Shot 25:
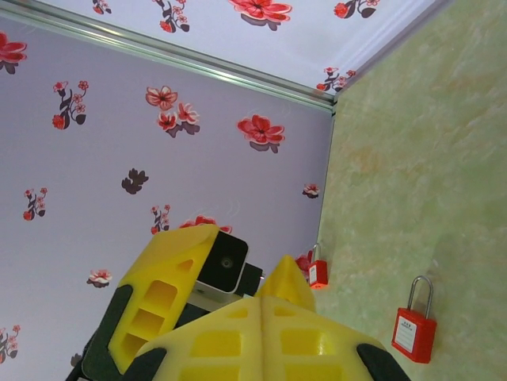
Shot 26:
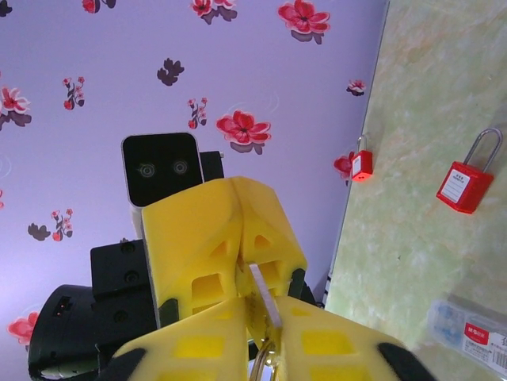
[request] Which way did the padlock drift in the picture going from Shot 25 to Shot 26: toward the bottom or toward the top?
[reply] toward the top
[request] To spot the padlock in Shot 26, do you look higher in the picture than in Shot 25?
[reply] yes
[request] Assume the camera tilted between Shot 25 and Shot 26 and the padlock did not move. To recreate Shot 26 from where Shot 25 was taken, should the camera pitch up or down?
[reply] down
